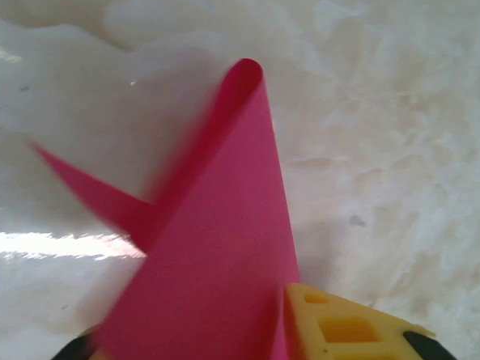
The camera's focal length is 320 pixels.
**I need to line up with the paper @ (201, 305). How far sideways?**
1.4 cm left

